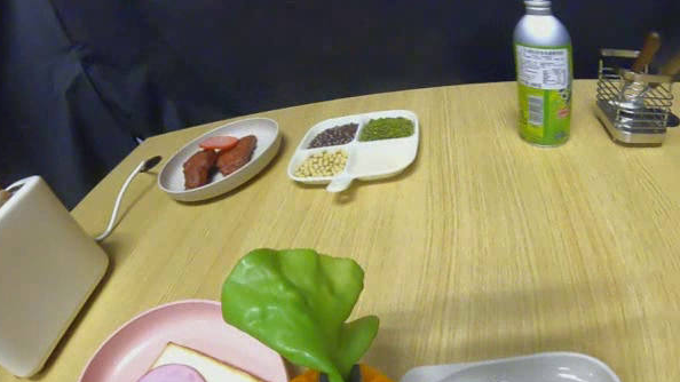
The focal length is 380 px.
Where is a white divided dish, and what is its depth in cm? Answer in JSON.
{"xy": [380, 159], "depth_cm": 42.2}
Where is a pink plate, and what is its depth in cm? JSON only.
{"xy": [181, 323], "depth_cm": 29.4}
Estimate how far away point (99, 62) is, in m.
0.86
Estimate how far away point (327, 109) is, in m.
0.62
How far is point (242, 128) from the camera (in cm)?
61.0
